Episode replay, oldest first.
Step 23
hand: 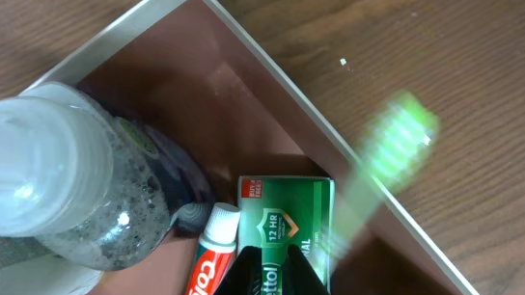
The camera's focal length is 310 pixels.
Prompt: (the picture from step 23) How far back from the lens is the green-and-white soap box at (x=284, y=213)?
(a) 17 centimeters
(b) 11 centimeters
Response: a

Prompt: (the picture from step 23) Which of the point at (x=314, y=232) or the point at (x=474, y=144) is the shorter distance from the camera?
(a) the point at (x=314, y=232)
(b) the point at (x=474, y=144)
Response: a

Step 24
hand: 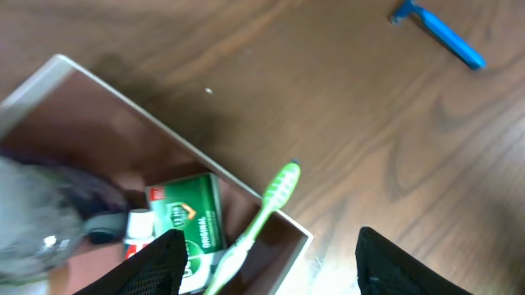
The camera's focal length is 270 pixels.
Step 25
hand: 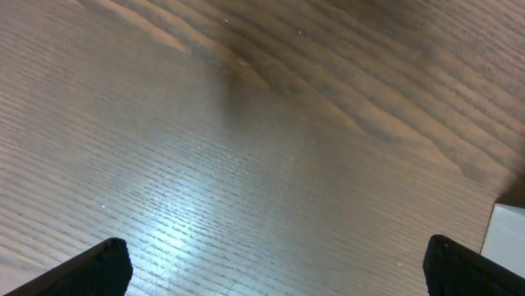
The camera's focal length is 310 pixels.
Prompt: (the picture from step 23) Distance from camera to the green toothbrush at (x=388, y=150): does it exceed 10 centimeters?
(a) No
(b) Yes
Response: b

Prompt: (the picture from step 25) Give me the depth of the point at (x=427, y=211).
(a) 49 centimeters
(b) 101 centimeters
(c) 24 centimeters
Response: c

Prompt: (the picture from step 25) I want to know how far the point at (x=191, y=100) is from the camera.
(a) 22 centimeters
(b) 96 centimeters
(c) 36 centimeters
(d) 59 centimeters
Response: a

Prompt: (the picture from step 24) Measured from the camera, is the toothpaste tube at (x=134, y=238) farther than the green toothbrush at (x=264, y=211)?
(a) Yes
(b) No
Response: a

